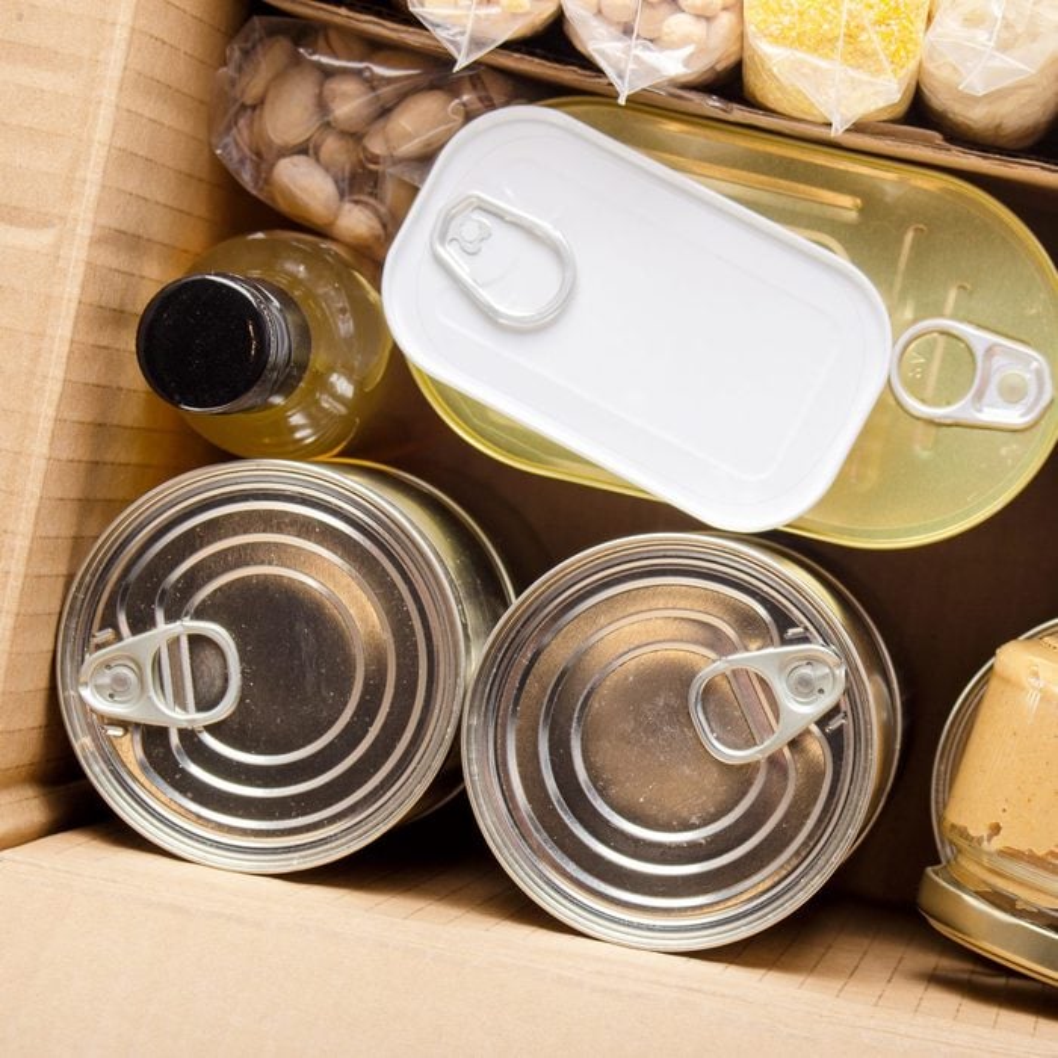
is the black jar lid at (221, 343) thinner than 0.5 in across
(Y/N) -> N
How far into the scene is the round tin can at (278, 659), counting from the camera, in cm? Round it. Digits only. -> 40
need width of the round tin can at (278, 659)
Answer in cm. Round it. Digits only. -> 8
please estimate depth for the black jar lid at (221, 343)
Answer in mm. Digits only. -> 366
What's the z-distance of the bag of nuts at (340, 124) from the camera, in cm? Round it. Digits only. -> 42
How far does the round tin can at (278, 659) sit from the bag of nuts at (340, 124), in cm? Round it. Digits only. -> 11
